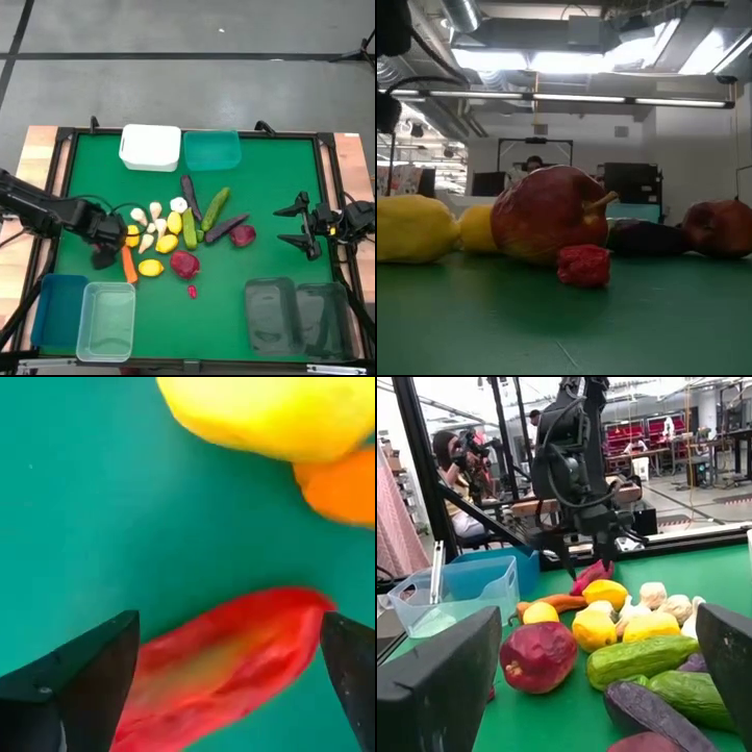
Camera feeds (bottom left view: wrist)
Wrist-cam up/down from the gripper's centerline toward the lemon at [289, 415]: up
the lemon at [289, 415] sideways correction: 1.3 centimeters to the right
